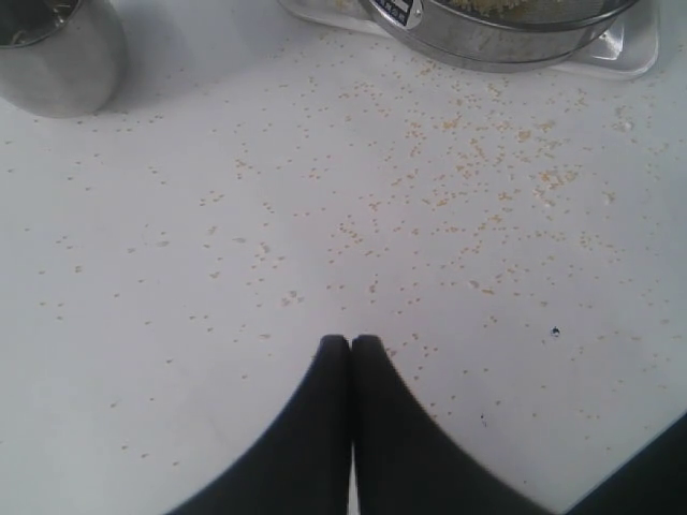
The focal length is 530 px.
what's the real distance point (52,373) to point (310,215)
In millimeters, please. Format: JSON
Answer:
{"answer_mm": 154}
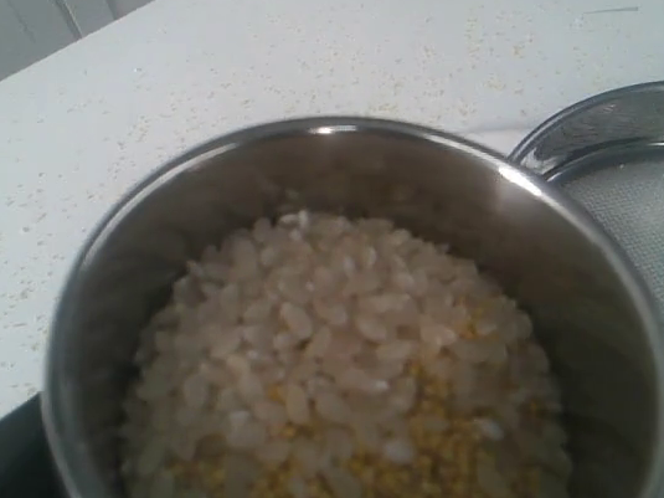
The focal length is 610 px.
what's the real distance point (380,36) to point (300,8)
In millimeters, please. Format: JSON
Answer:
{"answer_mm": 75}
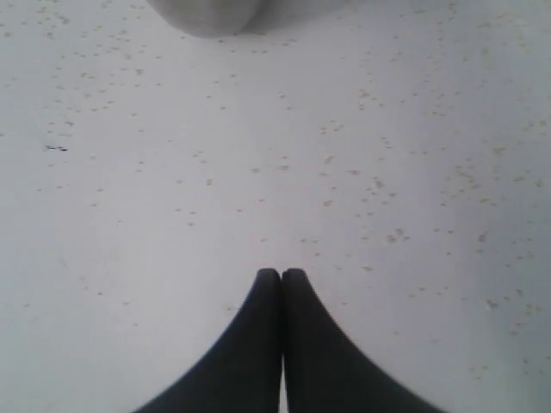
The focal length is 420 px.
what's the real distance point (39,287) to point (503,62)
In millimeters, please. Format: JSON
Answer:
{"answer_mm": 297}
